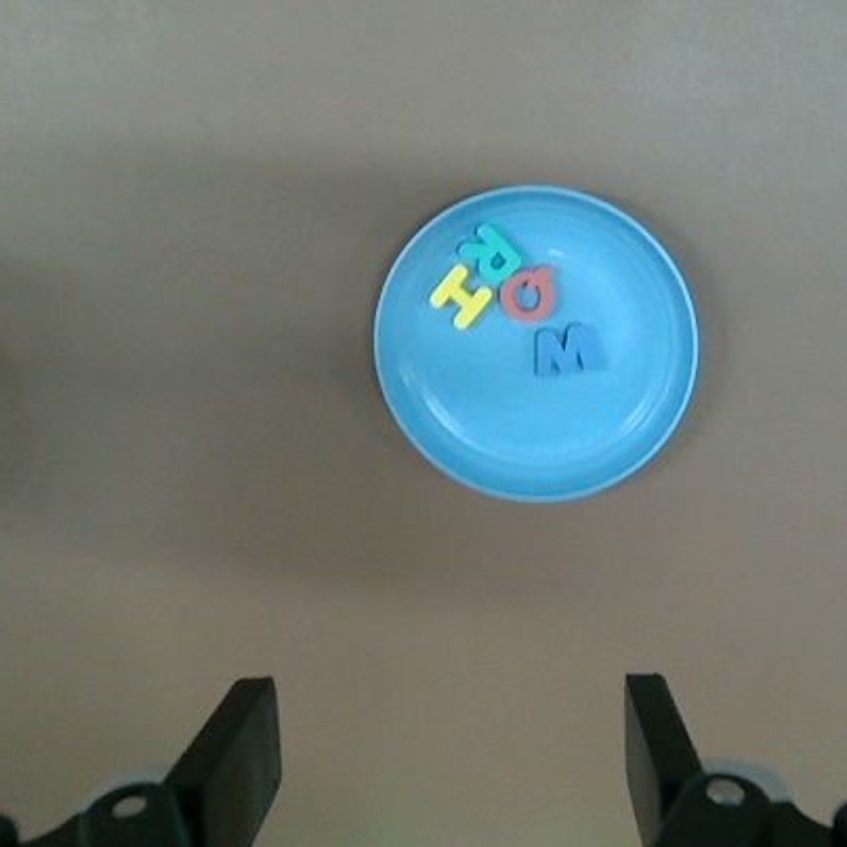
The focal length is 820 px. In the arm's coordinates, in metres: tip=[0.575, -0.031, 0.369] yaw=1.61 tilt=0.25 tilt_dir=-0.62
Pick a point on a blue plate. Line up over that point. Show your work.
Blue plate: at (534, 324)
Going straight down, the gripper lands at: (572, 322)
Error right in the picture ≈ -0.023 m
Error up in the picture ≈ -0.002 m
Picture right, in the arm's axes = (cos(yaw), sin(yaw)) = (cos(1.61), sin(1.61)) = (-0.039, 0.999)
Picture up, in the arm's axes = (-sin(yaw), cos(yaw)) = (-0.999, -0.039)
Move = error right × picture right + error up × picture up = -0.023 × (-0.039, 0.999) + (-0.002) × (-0.999, -0.039) = (0.003, -0.023) m
New position = tip + move = (0.575, -0.031) + (0.003, -0.023) = (0.578, -0.054) m
Distance to move = √(0.003² + (-0.023)²) = 0.023 m
Lined up to begin with (within 0.02 m)? 0.023 ≥ 0.02, so no
